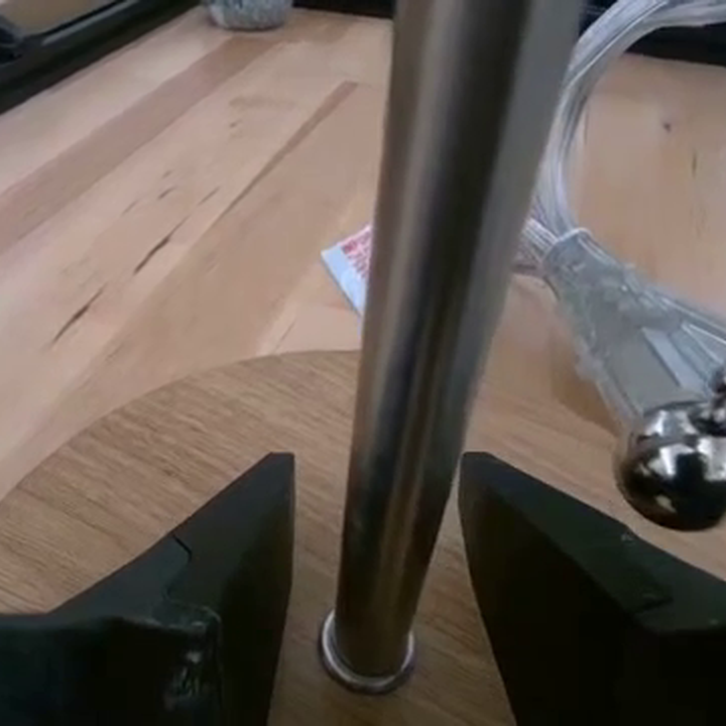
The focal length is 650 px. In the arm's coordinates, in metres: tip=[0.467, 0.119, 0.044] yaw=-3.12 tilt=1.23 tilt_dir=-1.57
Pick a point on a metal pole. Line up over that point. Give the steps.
Metal pole: pixel (432, 325)
Where the gripper would land: (363, 641)
Offset right in the image: about -0.003 m
Offset up in the image: about -0.026 m (measured in the arm's xy plane; from this camera angle, the point appears above the landing spot)
Image right, in the arm's axes = (cos(yaw), sin(yaw)) = (cos(-3.12), sin(-3.12)) = (-1.000, -0.022)
Image up, in the arm's axes = (-sin(yaw), cos(yaw)) = (0.022, -1.000)
Move = offset right * image right + offset up * image up = -0.003 * (-1.000, -0.022) + (-0.026) * (0.022, -1.000) = (0.002, 0.026) m
Goal = tip + move = (0.467, 0.119) + (0.002, 0.026) = (0.469, 0.145) m
Length of the move = sqrt(0.002^2 + 0.026^2) = 0.026 m
Lined up before moving (within 0.02 m)? 0.026 >= 0.02, so no
